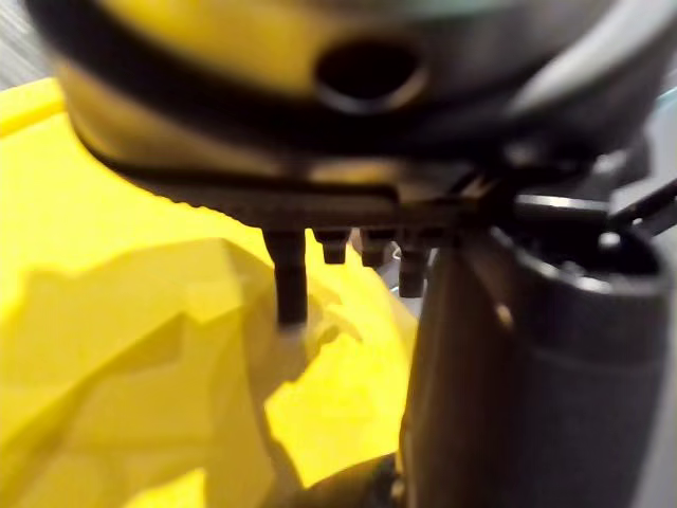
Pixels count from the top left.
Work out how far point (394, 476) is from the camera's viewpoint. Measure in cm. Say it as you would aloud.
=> Eleven centimetres.
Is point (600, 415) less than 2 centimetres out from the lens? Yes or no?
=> No.
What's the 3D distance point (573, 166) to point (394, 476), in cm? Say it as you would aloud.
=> Eleven centimetres.
